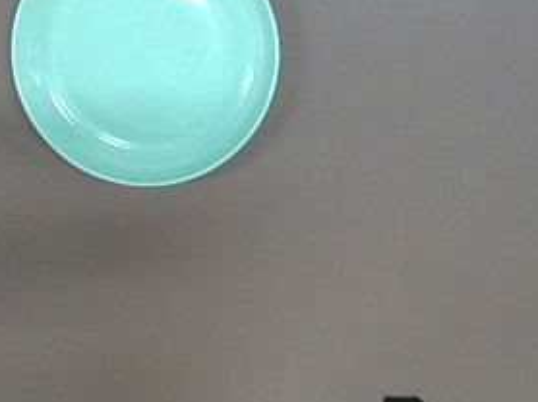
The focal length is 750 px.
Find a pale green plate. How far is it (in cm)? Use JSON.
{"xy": [144, 22], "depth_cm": 56.9}
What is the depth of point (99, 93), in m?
0.580
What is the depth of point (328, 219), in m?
0.599
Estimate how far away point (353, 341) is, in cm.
61.9
